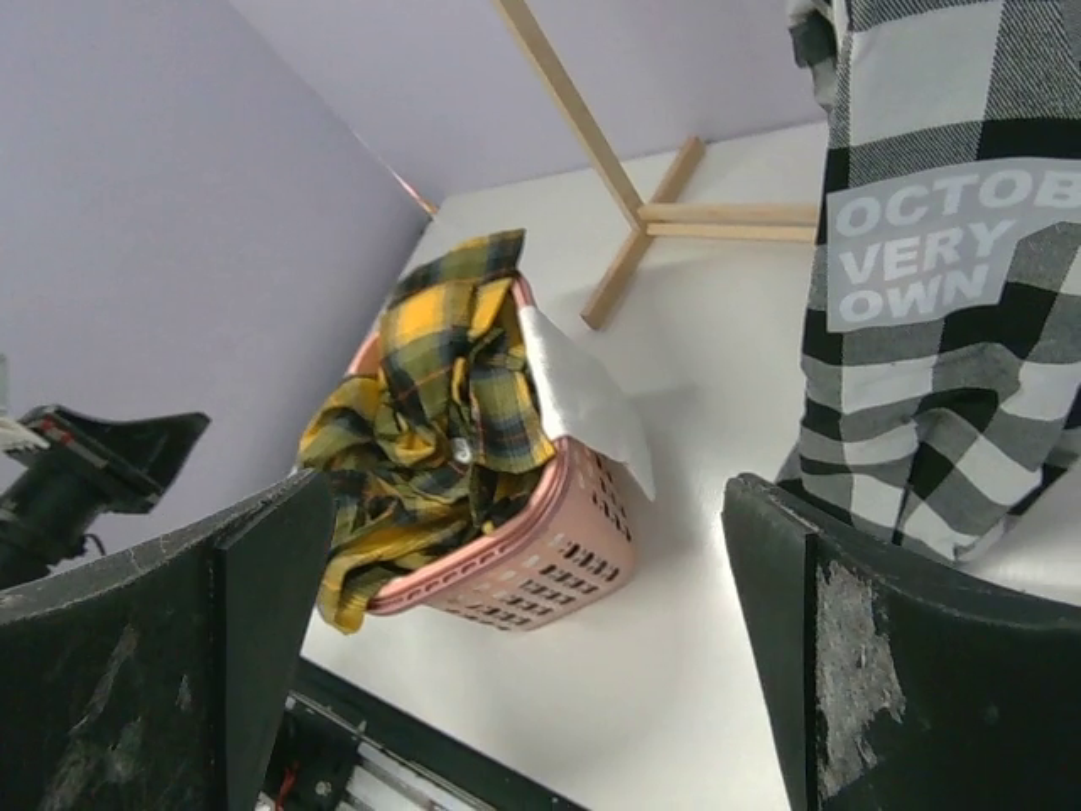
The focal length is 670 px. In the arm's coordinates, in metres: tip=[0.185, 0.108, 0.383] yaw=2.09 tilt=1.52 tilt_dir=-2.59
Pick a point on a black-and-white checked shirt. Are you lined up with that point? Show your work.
Black-and-white checked shirt: pixel (945, 254)
Where the gripper would land, going straight down: (863, 735)
Offset right in the picture ≈ 0.107 m
Offset up in the picture ≈ 0.106 m
Picture right, in the arm's axes = (cos(yaw), sin(yaw)) = (cos(2.09), sin(2.09)) = (-0.496, 0.868)
Picture up, in the arm's axes = (-sin(yaw), cos(yaw)) = (-0.868, -0.496)
Move = offset right × picture right + offset up × picture up = 0.107 × (-0.496, 0.868) + 0.106 × (-0.868, -0.496) = (-0.145, 0.040) m
New position = tip + move = (0.185, 0.108) + (-0.145, 0.040) = (0.040, 0.148) m
Distance to move = √((-0.145)² + 0.040²) = 0.150 m
Lined up (within 0.02 m)? 0.150 ≥ 0.02, so no
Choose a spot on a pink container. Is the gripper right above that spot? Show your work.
Pink container: pixel (541, 568)
Where the gripper would land, going straight down: (863, 735)
Offset right in the picture ≈ -0.173 m
Offset up in the picture ≈ 0.108 m
Picture right, in the arm's axes = (cos(yaw), sin(yaw)) = (cos(2.09), sin(2.09)) = (-0.496, 0.868)
Picture up, in the arm's axes = (-sin(yaw), cos(yaw)) = (-0.868, -0.496)
Move = offset right × picture right + offset up × picture up = -0.173 × (-0.496, 0.868) + 0.108 × (-0.868, -0.496) = (-0.008, -0.204) m
New position = tip + move = (0.185, 0.108) + (-0.008, -0.204) = (0.177, -0.096) m
Distance to move = √((-0.008)² + (-0.204)²) = 0.204 m
Lined up (within 0.02 m)? 0.204 ≥ 0.02, so no
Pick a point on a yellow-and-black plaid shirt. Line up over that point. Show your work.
Yellow-and-black plaid shirt: pixel (431, 387)
Where the gripper would land, going straight down: (863, 735)
Offset right in the picture ≈ -0.250 m
Offset up in the picture ≈ 0.264 m
Picture right, in the arm's axes = (cos(yaw), sin(yaw)) = (cos(2.09), sin(2.09)) = (-0.496, 0.868)
Picture up, in the arm's axes = (-sin(yaw), cos(yaw)) = (-0.868, -0.496)
Move = offset right × picture right + offset up × picture up = -0.250 × (-0.496, 0.868) + 0.264 × (-0.868, -0.496) = (-0.105, -0.348) m
New position = tip + move = (0.185, 0.108) + (-0.105, -0.348) = (0.080, -0.240) m
Distance to move = √((-0.105)² + (-0.348)²) = 0.363 m
Lined up before the move (within 0.02 m)? 0.363 ≥ 0.02, so no
